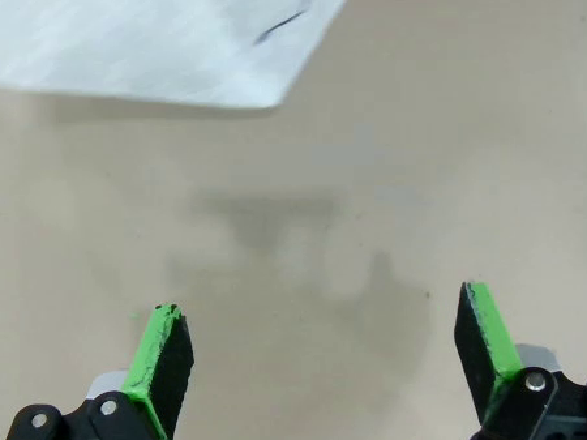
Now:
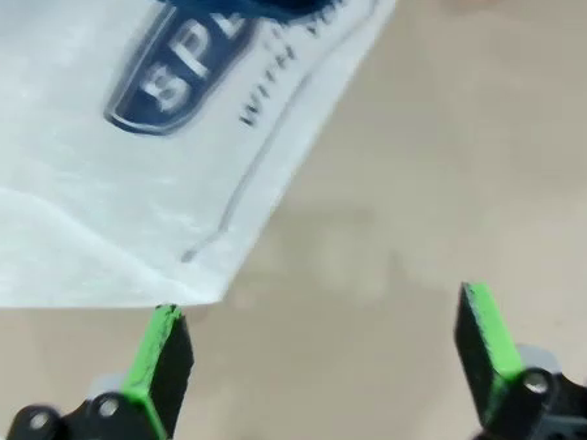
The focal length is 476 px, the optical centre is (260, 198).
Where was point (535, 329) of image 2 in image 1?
[443, 292]
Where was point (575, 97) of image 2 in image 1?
[477, 44]
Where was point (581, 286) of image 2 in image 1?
[493, 243]
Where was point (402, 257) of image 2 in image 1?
[287, 221]
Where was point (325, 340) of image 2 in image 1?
[210, 313]
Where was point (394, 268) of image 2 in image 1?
[279, 233]
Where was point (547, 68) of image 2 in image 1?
[444, 16]
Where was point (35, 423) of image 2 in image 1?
on the gripper
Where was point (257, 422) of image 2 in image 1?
hidden
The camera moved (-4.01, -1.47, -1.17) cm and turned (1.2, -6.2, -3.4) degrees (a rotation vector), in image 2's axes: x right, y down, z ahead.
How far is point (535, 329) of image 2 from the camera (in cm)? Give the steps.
Same point in image 1: (443, 292)
Lens distortion: too large to triangulate
Depth ≈ 24.4 cm
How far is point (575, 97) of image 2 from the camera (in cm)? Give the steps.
Same point in image 1: (477, 44)
Lens distortion: too large to triangulate
Depth ≈ 26.6 cm
